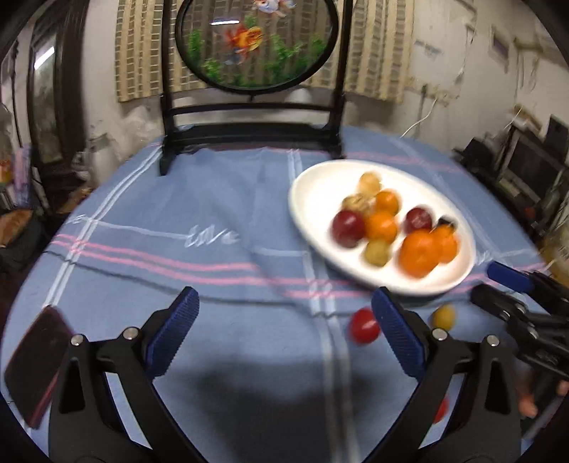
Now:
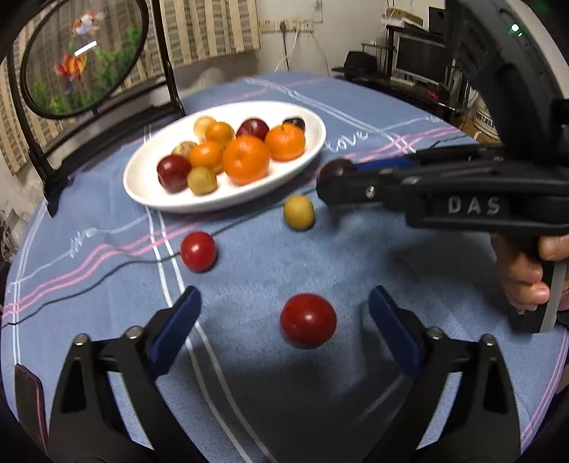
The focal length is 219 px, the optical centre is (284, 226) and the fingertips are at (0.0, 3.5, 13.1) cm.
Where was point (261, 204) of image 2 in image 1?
[415, 300]
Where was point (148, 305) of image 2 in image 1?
[300, 359]
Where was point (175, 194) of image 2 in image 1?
[341, 250]
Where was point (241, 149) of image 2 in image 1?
[424, 245]
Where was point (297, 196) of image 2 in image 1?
[445, 306]
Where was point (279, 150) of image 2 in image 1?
[439, 253]
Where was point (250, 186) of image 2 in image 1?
[417, 285]
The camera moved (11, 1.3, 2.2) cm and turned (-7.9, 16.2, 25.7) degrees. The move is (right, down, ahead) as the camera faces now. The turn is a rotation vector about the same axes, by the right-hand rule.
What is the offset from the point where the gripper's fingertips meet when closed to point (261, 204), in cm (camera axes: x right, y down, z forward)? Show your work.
In image 1: (415, 300)
Lens distortion: too large to triangulate
Depth by eye ≈ 19.6 cm
Right of the camera = (x - centre x) * depth / focal length = (261 - 284) * 19.6 / 219 = -2.1 cm
Down from the camera = (y - centre y) * depth / focal length = (204 - 226) * 19.6 / 219 = -2.0 cm
From the fingertips = (right, down, depth) - fingertips = (-2.1, -2.0, 19.6) - (0.0, 3.5, 13.1) = (-2.1, -5.5, 6.5) cm
If I closed now, would that point be between the fingertips? no
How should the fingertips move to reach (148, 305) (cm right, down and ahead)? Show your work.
In image 1: (300, 359)
Lens distortion: too large to triangulate
Depth by eye ≈ 13.5 cm
Right of the camera ≈ -10.4 cm
Down from the camera ≈ 6.0 cm
From the fingertips = (right, down, depth) - fingertips = (-10.4, 6.0, 13.5) - (0.0, 3.5, 13.1) = (-10.4, 2.5, 0.4) cm
If I closed now, would that point be between the fingertips? no
